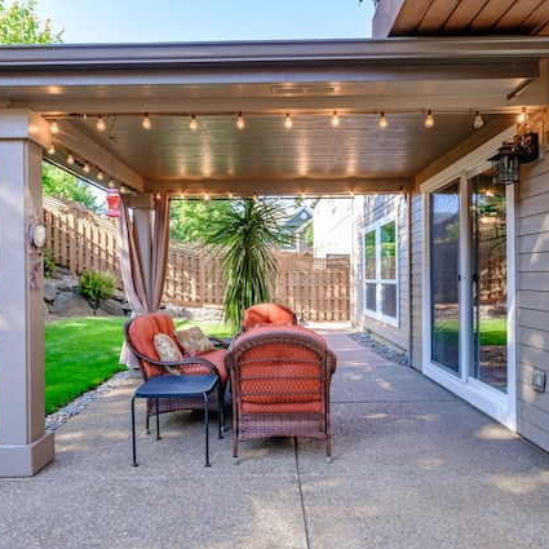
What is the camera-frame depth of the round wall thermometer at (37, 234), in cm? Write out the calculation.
Edges: (38, 222), (38, 248)
Actual size across the line of sight ≈ 16.7 cm
Apparent size = 248 − 222 = 26 px
Focal length ≈ 400 px
Depth = focal length × actual size ÷ apparent size = 400 × 16.7 ÷ 26 = 256.9 cm
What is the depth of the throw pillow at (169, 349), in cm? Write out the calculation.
Edges: (159, 332), (173, 361)
Actual size across the line of sight ≈ 28.3 cm
Apparent size = √((173 − 159)² + (361 − 332)²) = 32 px
Depth = focal length × actual size ÷ apparent size = 400 × 28.3 ÷ 32 = 353.8 cm
